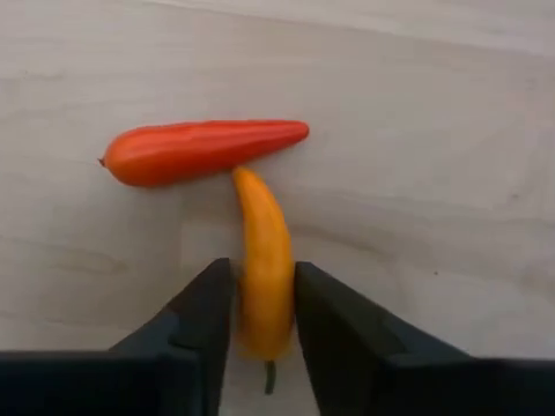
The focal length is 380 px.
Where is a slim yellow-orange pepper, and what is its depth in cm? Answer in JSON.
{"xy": [263, 277], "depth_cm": 9.7}
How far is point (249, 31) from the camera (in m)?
0.103
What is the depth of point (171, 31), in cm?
10.3
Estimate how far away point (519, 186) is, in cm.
10.8
